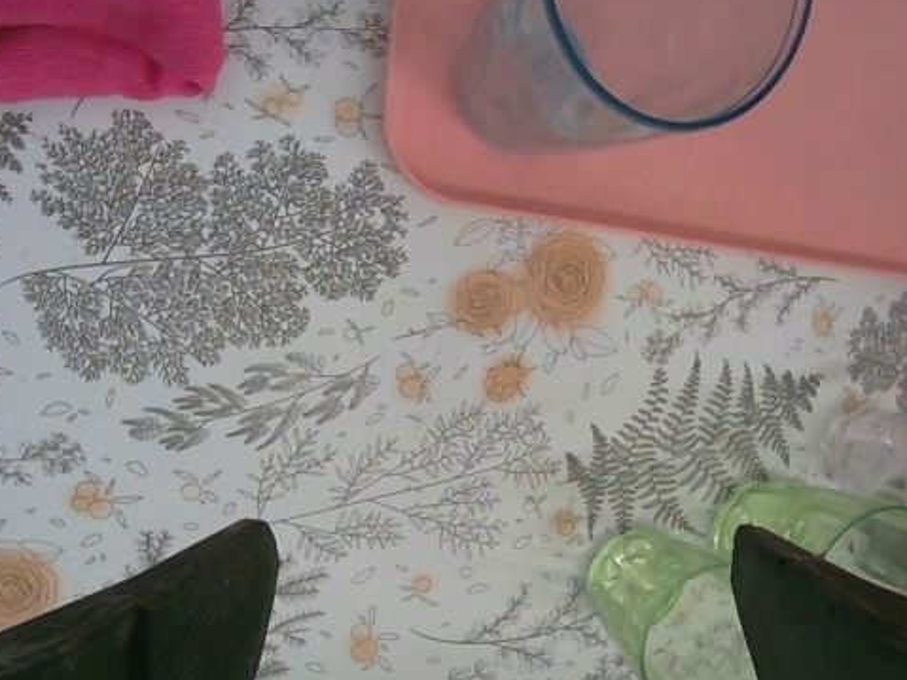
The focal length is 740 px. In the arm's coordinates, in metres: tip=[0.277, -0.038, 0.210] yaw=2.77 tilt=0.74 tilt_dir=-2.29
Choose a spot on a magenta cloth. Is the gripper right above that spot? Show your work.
Magenta cloth: at (2, 44)
Where the gripper would land: (372, 410)
Offset right in the image ≈ -0.126 m
Offset up in the image ≈ 0.137 m
Image right, in the arm's axes = (cos(yaw), sin(yaw)) = (cos(2.77), sin(2.77)) = (-0.932, 0.363)
Image up, in the arm's axes = (-sin(yaw), cos(yaw)) = (-0.363, -0.932)
Move = offset right × image right + offset up × image up = -0.126 × (-0.932, 0.363) + 0.137 × (-0.363, -0.932) = (0.068, -0.173) m
Target = tip + move = (0.277, -0.038) + (0.068, -0.173) = (0.345, -0.211) m
Distance to move = √(0.068² + (-0.173)²) = 0.186 m
Lined up (within 0.02 m)? 0.186 ≥ 0.02, so no
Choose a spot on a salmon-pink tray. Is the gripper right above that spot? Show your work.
Salmon-pink tray: at (904, 150)
Where the gripper would land: (372, 410)
Offset right in the image ≈ 0.287 m
Offset up in the image ≈ 0.129 m
Image right, in the arm's axes = (cos(yaw), sin(yaw)) = (cos(2.77), sin(2.77)) = (-0.932, 0.363)
Image up, in the arm's axes = (-sin(yaw), cos(yaw)) = (-0.363, -0.932)
Move = offset right × image right + offset up × image up = 0.287 × (-0.932, 0.363) + 0.129 × (-0.363, -0.932) = (-0.314, -0.016) m
Target = tip + move = (0.277, -0.038) + (-0.314, -0.016) = (-0.037, -0.054) m
Distance to move = √((-0.314)² + (-0.016)²) = 0.314 m
Lined up (within 0.02 m)? 0.314 ≥ 0.02, so no
